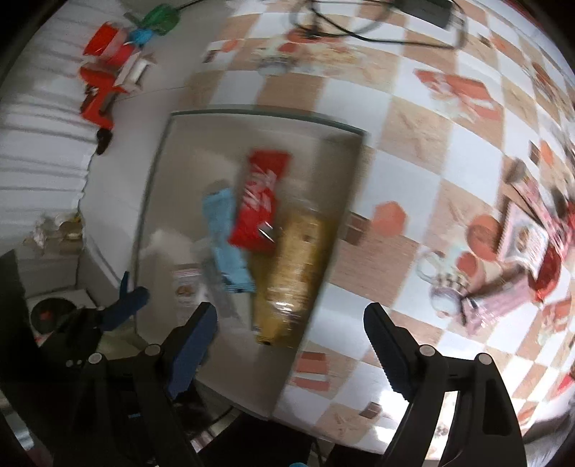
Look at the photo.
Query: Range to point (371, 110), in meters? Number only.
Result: 0.169
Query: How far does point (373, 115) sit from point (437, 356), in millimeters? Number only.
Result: 195
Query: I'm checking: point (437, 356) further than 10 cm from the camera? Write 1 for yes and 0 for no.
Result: 0
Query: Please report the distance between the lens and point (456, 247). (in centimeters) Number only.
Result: 15.9
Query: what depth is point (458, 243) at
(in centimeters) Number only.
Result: 15.8
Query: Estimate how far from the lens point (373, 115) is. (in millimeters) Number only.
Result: 169
